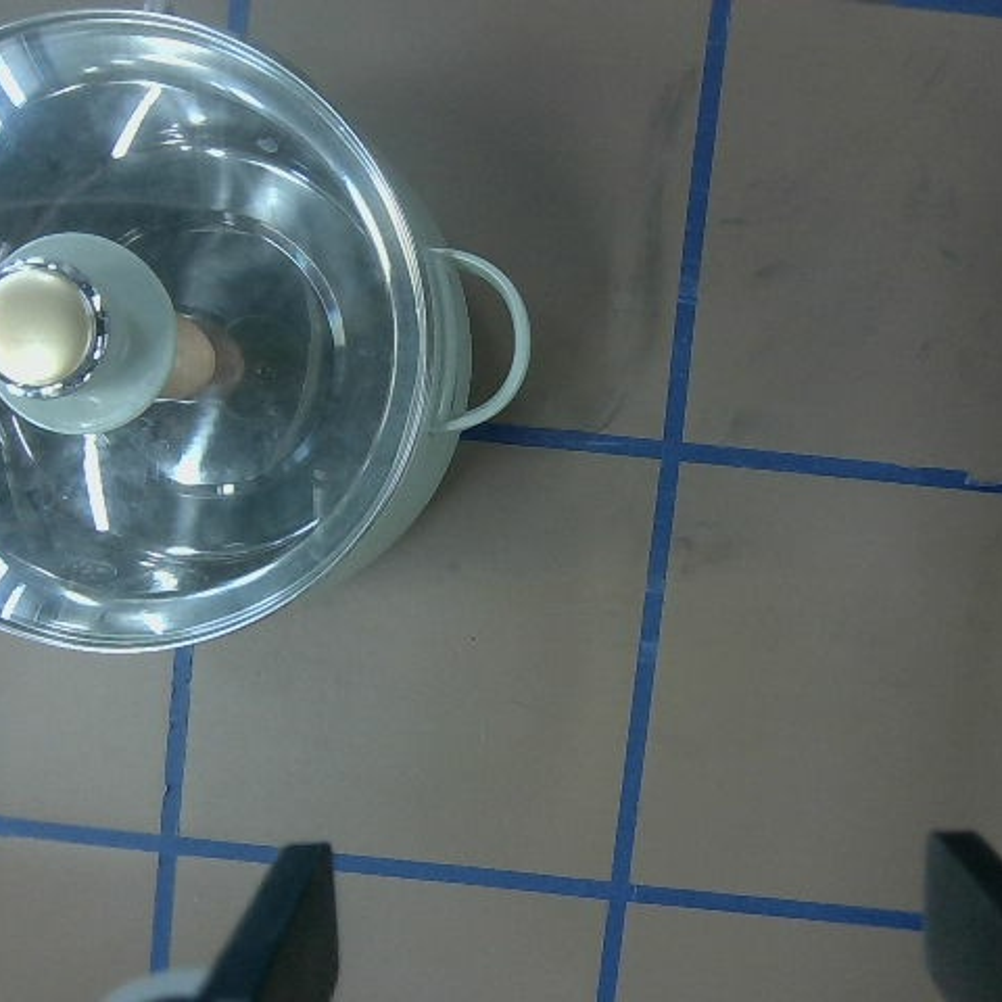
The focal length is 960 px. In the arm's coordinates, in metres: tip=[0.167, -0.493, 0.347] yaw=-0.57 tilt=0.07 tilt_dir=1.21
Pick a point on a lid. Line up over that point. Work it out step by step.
Lid: at (276, 291)
Where the gripper would land: (586, 597)
Offset right in the image ≈ -0.144 m
Offset up in the image ≈ 0.154 m
Image right, in the arm's axes = (cos(yaw), sin(yaw)) = (cos(-0.57), sin(-0.57)) = (0.842, -0.540)
Image up, in the arm's axes = (-sin(yaw), cos(yaw)) = (0.540, 0.842)
Move = offset right × image right + offset up × image up = -0.144 × (0.842, -0.540) + 0.154 × (0.540, 0.842) = (-0.038, 0.207) m
Target = tip + move = (0.167, -0.493) + (-0.038, 0.207) = (0.129, -0.286) m
Distance to move = √((-0.038)² + 0.207²) = 0.210 m
Lined up already (within 0.02 m)? 0.210 ≥ 0.02, so no
